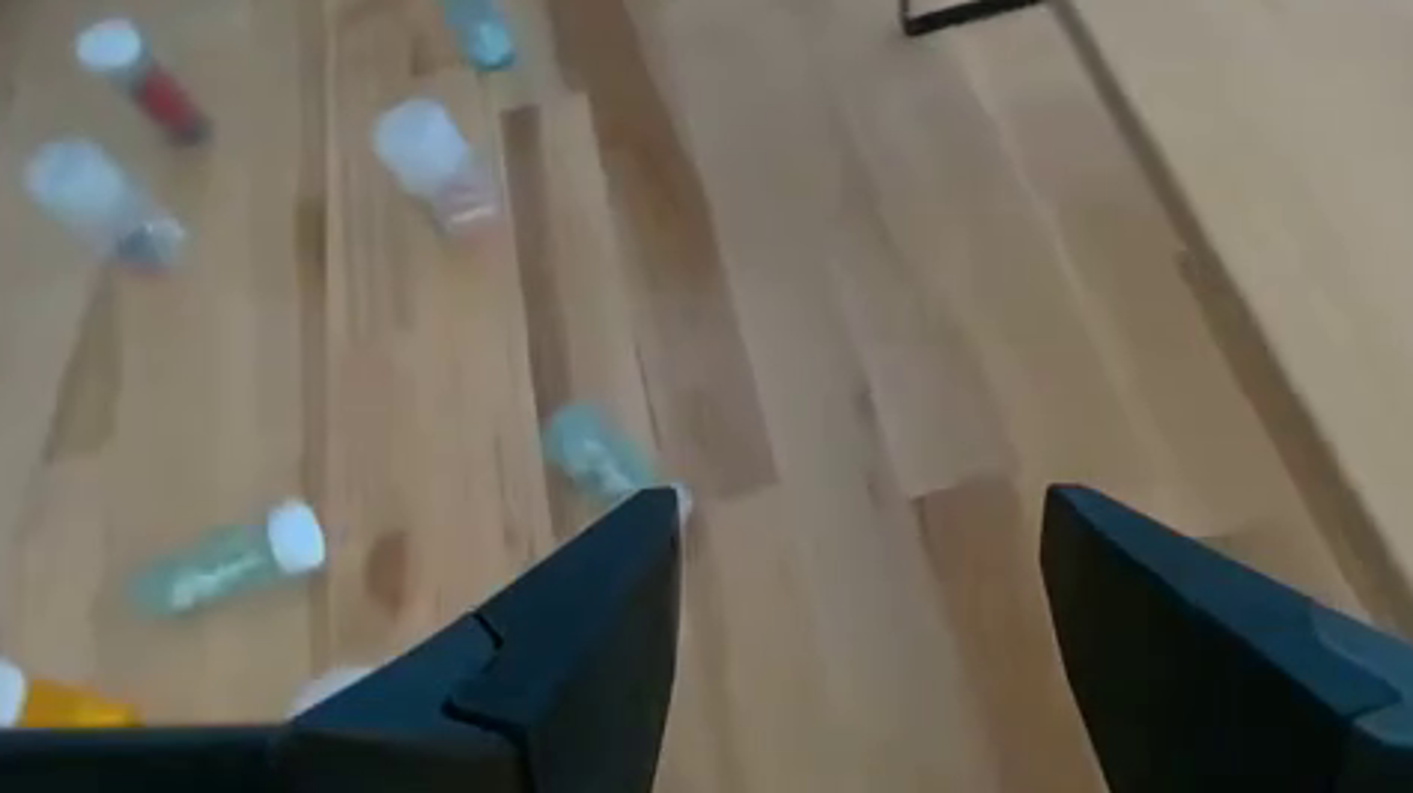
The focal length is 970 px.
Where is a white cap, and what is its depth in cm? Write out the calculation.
Pixel: (299, 550)
Endpoints: (284, 502), (306, 570)
Span in pixels = √((306 - 284)² + (570 - 502)²) = 71 px
True span ≈ 2.7 cm
Distance from the camera = focal length · true span / span in pixels = 970 · 2.7 / 71 = 36.9 cm
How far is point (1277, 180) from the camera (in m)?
0.233
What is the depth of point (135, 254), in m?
0.439
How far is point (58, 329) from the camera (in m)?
0.435
